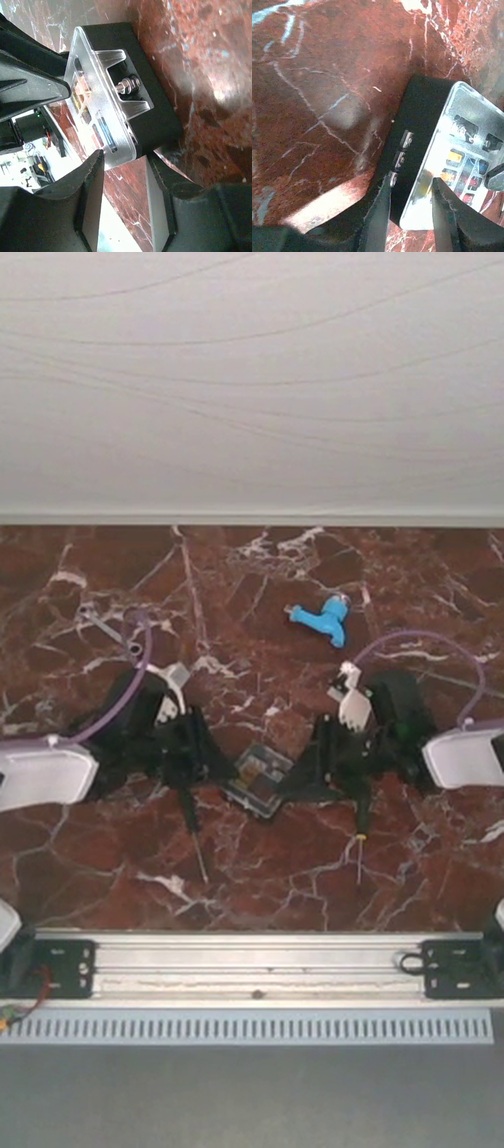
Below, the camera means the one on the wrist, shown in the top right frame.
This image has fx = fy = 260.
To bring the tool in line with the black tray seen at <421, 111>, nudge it right.
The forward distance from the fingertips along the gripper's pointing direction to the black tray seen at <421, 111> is 27 millimeters.
